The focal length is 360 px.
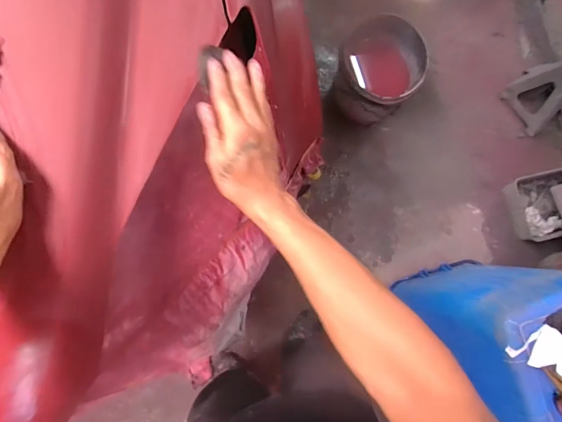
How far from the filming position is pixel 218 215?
62.5cm

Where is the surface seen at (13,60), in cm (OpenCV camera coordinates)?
(-27.7, -15.6, 39.2)

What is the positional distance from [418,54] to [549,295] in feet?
2.842

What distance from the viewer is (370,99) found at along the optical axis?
4.096ft

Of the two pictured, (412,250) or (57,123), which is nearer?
(57,123)

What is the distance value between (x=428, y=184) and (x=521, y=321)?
76.4 centimetres

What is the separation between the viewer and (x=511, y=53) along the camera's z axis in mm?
1596

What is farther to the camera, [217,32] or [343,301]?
[217,32]

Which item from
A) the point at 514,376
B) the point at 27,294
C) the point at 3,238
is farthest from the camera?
the point at 514,376

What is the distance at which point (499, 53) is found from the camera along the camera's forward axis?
163.3 centimetres

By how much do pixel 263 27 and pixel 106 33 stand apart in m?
0.211

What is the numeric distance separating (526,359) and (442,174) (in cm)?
82.8

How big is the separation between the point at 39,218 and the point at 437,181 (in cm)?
136.7

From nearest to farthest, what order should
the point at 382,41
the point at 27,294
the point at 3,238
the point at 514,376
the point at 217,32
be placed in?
the point at 3,238, the point at 27,294, the point at 217,32, the point at 514,376, the point at 382,41

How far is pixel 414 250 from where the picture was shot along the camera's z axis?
1.377 m

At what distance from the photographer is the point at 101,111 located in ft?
1.407

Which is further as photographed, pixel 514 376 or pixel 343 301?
pixel 514 376

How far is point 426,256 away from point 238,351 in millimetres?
782

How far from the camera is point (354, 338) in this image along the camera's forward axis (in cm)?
35.5

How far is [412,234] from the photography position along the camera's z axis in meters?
1.388

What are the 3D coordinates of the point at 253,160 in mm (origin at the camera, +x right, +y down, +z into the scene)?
(-29, -54, 386)

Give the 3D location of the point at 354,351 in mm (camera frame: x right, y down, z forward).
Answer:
(74, 140, 353)

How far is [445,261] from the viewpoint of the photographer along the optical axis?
4.456 ft
